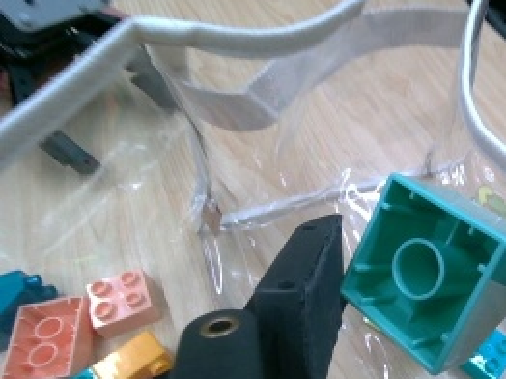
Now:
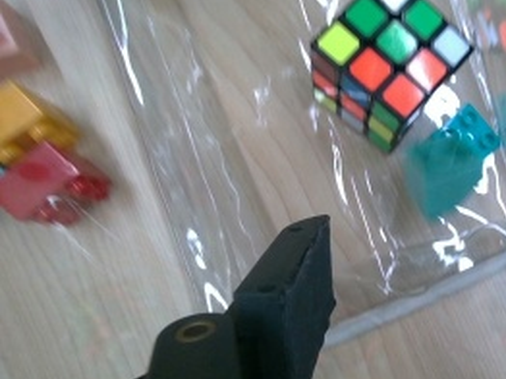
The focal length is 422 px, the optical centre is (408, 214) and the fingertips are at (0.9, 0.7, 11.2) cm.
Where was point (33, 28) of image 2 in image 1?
[160, 290]
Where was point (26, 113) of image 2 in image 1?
[150, 353]
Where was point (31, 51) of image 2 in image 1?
[157, 307]
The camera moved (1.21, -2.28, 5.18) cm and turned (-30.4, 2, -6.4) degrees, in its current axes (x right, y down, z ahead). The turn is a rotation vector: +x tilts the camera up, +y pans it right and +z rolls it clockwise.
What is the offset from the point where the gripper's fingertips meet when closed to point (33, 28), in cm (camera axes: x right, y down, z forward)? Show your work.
In image 1: (160, 290)
Lens distortion: small
Corrected for the turn = (160, 290) rotated by (30.4, -2, 6.4) degrees = (128, 25)
Parallax in x = 128 - 33 = 95 px
Pixels from centre = 128 - 408 = -280 px
Depth = (focal length × move right - pixels from centre × move ahead) / parallax = (422 × 1.21 - (-280) × 5.18) / 95 = (510.62 - (-1450.4)) / 95 = 1961.02 / 95 = 20.6 cm
Right of the camera ≈ -18.4 cm
Down from the camera ≈ -9.2 cm
From the fingertips = (right, down, depth) - fingertips = (-18.4, -9.2, 20.6) - (0.9, 0.7, 11.2) = (-19.3, -9.9, 9.4) cm
Between the fingers? no
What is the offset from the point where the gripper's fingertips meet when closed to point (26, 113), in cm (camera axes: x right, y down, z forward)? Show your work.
In image 1: (150, 353)
Lens distortion: small
Corrected for the turn = (150, 353) rotated by (30.4, -2, 6.4) degrees = (131, 93)
Parallax in x = 131 - 26 = 105 px
Pixels from centre = 131 - 408 = -277 px
Depth = (focal length × move right - pixels from centre × move ahead) / parallax = (422 × 1.21 - (-277) × 5.18) / 105 = (510.62 - (-1434.86)) / 105 = 1945.48 / 105 = 18.5 cm
Right of the camera ≈ -16.9 cm
Down from the camera ≈ -4.5 cm
From the fingertips = (right, down, depth) - fingertips = (-16.9, -4.5, 18.5) - (0.9, 0.7, 11.2) = (-17.8, -5.2, 7.3) cm
Between the fingers? no
